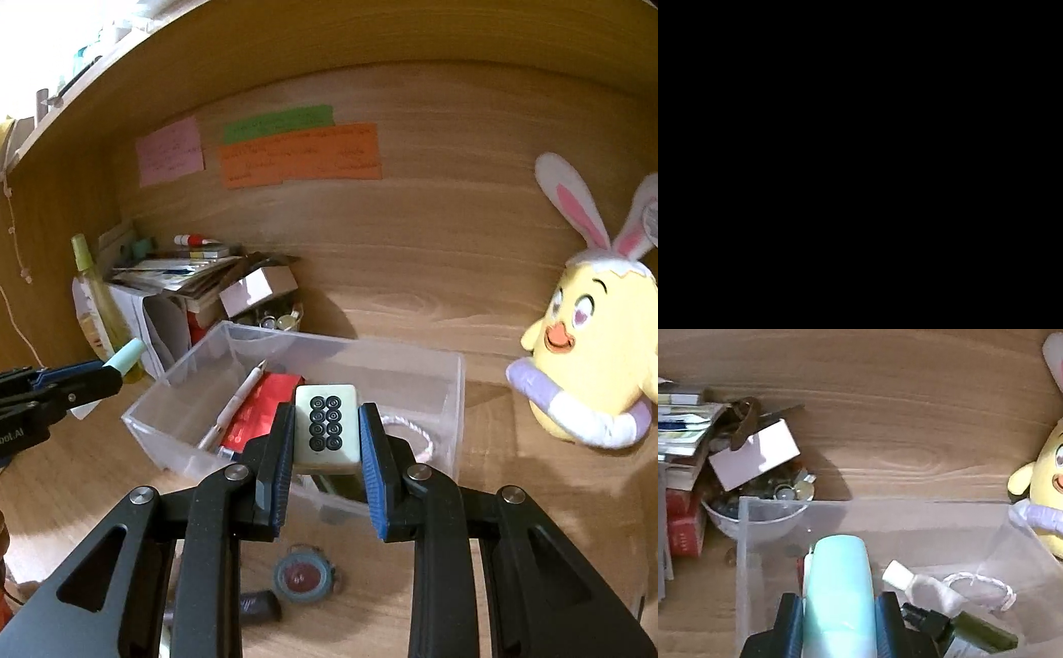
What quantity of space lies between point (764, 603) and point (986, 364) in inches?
13.37

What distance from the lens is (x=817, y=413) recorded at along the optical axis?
0.36 m

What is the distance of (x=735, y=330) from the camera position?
0.965 ft

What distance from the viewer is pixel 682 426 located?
226mm

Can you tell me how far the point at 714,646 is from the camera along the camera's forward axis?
234 millimetres

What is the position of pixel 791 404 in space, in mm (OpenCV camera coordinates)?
(-69, -90, 349)

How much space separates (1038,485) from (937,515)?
17.8cm

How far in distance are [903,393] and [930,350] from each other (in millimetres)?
56

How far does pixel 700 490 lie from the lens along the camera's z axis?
291 mm

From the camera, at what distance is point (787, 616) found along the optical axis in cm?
10.1

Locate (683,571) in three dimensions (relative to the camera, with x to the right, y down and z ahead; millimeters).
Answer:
(-158, 69, 288)

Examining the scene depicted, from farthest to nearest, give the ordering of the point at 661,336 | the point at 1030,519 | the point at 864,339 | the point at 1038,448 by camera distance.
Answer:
the point at 1038,448 → the point at 1030,519 → the point at 864,339 → the point at 661,336

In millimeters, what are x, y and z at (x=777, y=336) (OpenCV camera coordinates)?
(-76, -149, 308)

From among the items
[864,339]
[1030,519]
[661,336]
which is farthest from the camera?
[1030,519]

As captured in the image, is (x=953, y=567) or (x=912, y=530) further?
(x=953, y=567)

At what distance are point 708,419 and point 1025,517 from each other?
34.7 centimetres

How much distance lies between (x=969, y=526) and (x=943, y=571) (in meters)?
0.05

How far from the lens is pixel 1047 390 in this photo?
0.41 metres

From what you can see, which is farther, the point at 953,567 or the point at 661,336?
the point at 953,567

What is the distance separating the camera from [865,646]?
104 millimetres

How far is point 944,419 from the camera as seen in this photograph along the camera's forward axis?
400 mm

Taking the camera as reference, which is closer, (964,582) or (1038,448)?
(964,582)

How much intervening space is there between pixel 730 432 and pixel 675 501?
0.267 ft
